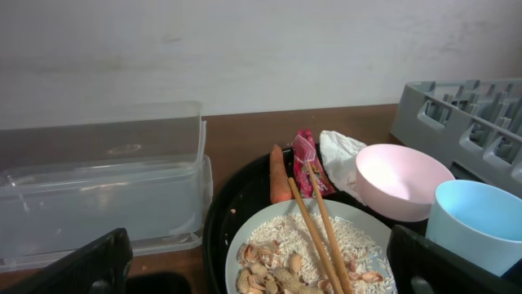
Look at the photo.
Moving the bowl at (401, 175) the greatest distance sideways to touch a side border, which border, left or right, would it touch?
Left.

If the plate at (363, 220) swapped spots with whatever lies at the centre of the frame, would the centre item head right or left?
Right.

If the plate at (363, 220) were pushed to the left in the image, would it end up nearer the photo's centre?
Yes.

